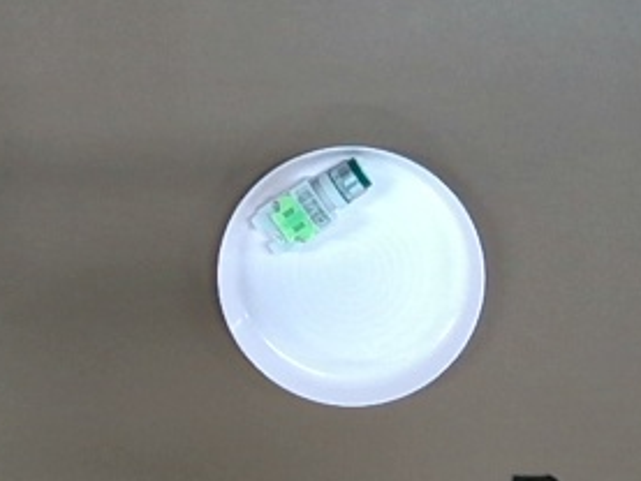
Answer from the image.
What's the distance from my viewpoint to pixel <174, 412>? Maybe 67.2cm.
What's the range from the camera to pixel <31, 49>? The depth is 62.1cm.
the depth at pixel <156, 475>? About 68.3cm.
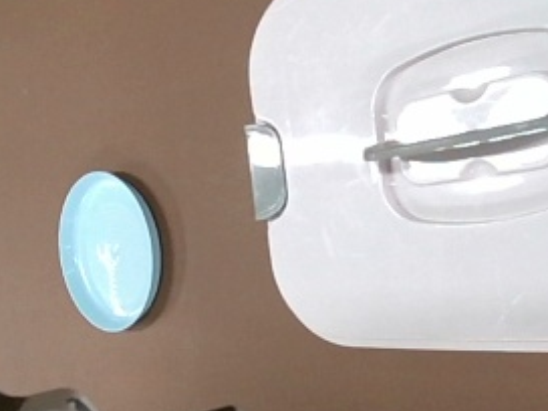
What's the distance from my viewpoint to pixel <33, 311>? Maybe 106.3cm.
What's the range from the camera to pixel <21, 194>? The depth is 106.1cm.
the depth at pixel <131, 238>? About 86.6cm.
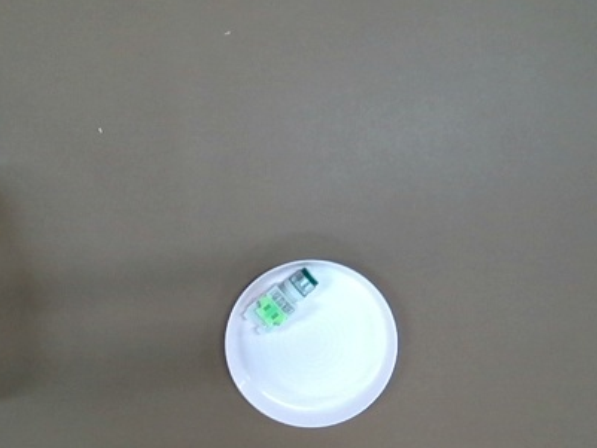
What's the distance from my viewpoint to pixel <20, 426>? Maybe 63.9cm.
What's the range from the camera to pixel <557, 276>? The depth is 62.0cm.
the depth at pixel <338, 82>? About 61.1cm.
